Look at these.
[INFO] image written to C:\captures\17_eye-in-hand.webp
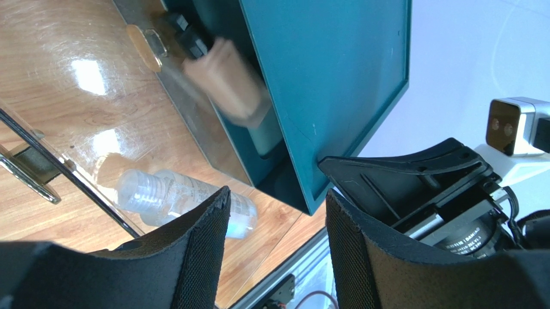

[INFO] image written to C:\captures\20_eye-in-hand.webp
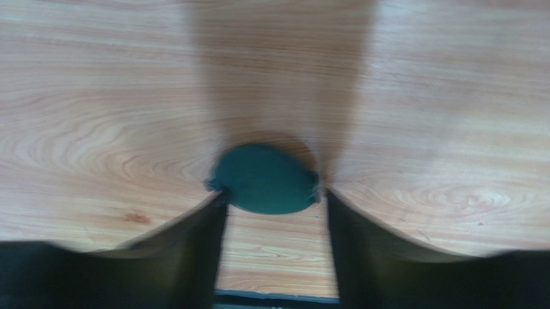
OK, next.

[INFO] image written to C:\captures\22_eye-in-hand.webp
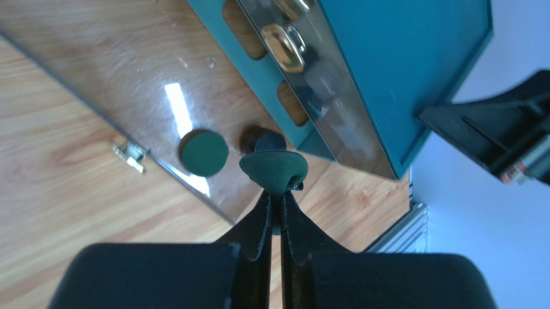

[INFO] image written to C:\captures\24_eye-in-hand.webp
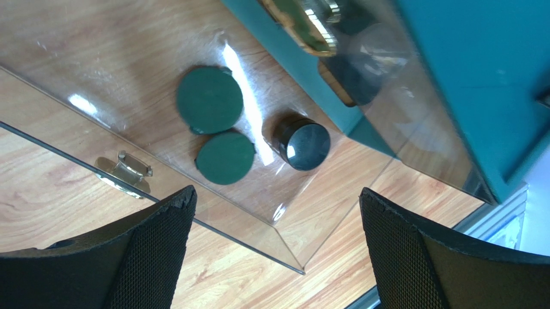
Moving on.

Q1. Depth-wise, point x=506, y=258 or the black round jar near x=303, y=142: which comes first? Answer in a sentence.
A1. Looking at point x=506, y=258 and the black round jar near x=303, y=142, what sits nearer the lens is point x=506, y=258.

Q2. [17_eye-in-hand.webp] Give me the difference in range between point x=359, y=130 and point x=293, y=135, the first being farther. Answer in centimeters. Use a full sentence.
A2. The distance from the camera to point x=359, y=130 minus the distance to point x=293, y=135 comes out to 8.8 centimeters.

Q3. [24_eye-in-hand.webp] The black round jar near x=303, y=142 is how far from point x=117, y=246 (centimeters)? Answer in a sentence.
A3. The segment joining point x=117, y=246 and the black round jar near x=303, y=142 has a length of 18.4 centimeters.

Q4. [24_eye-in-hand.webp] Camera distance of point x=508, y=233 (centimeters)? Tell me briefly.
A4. The camera depth at point x=508, y=233 is 57.2 centimeters.

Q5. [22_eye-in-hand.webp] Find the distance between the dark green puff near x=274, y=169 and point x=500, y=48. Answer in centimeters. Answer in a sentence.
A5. A string stretched from the dark green puff near x=274, y=169 to point x=500, y=48 would measure 54.1 centimeters.

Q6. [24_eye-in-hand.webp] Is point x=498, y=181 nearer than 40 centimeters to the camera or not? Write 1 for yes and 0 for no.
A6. 1

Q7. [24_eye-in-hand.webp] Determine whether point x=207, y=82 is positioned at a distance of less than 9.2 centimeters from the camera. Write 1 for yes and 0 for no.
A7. 0

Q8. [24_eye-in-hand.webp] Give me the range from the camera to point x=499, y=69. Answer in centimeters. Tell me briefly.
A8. Looking through the camera, point x=499, y=69 is about 13.4 centimeters away.

